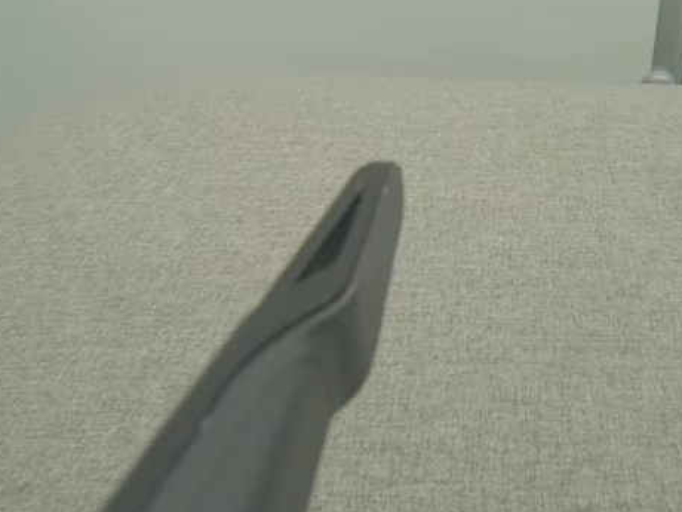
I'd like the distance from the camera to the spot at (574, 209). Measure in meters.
0.313 m

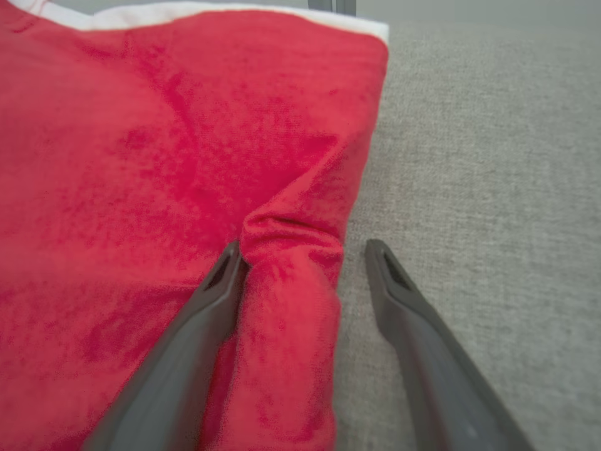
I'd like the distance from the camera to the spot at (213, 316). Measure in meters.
0.077 m

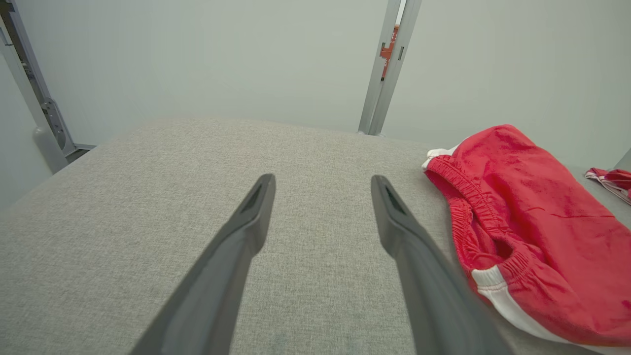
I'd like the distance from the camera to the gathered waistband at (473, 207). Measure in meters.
0.256 m

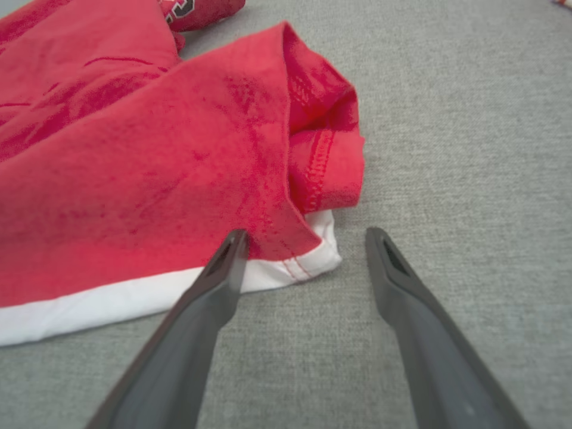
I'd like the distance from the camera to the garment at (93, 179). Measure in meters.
0.101 m

